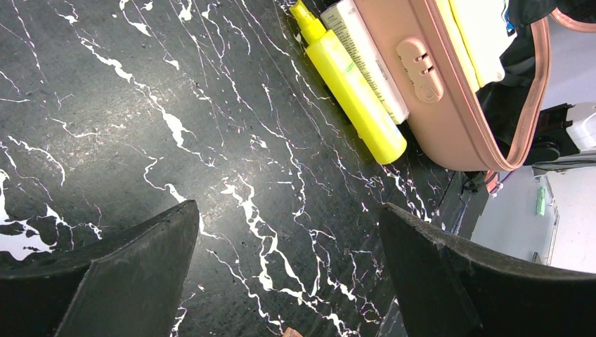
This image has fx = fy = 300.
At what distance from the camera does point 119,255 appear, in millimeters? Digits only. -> 82
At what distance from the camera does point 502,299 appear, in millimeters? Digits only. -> 63
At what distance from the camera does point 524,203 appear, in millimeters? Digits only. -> 775
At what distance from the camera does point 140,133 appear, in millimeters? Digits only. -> 230
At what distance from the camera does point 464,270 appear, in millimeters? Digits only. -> 77
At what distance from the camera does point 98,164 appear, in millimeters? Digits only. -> 212
